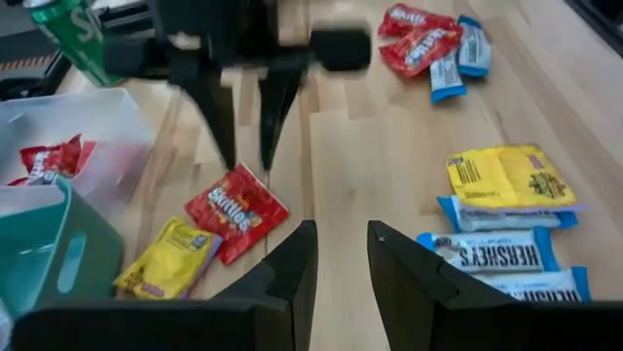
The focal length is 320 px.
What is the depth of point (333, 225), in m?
0.27
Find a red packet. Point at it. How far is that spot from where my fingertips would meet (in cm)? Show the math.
Where the fingertips would meet: pixel (343, 233), depth ≈ 11.0 cm
Red packet: pixel (236, 209), depth ≈ 29.3 cm
Ahead = object depth − fingertip depth = 29.3 − 11.0 = 18.3 cm
Right of the fingertips ≈ -8.3 cm
Down from the fingertips ≈ 0.9 cm
Total distance = √(ahead² + right² + down²) = √(18.3² + (-8.3)² + 0.9²) = 20.1 cm
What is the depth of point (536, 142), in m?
0.28
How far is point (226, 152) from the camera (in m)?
0.25
